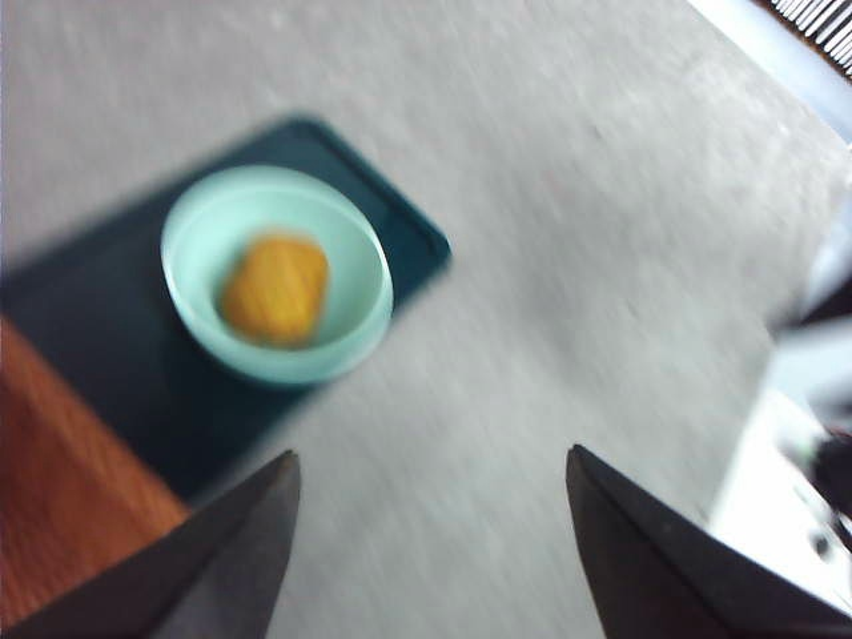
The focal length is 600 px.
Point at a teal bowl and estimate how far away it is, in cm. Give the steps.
Pixel: (201, 225)
Edges: (180, 316), (375, 233)
Size in pixels = sqrt((375 - 180)^2 + (316 - 233)^2) = 212 px
Physical size ≈ 12.4 cm
Depth = focal length * physical size / size in pixels = 600 * 12.4 / 212 = 35.1 cm
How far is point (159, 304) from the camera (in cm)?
35.8
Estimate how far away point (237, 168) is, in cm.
42.2
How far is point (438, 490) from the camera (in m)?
0.370
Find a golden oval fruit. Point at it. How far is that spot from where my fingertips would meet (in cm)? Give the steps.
Where the fingertips would meet: pixel (440, 465), depth ≈ 12.3 cm
Golden oval fruit: pixel (274, 289), depth ≈ 34.6 cm
Forward = object depth - fingertip depth = 34.6 - 12.3 = 22.3 cm
Right of the fingertips ≈ -9.3 cm
Down from the fingertips ≈ -4.7 cm
Straight-line distance = sqrt(forward^2 + right^2 + down^2) = sqrt(22.3^2 + (-9.3)^2 + (-4.7)^2) = 24.6 cm
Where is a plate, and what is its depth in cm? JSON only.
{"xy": [80, 305], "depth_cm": 33.9}
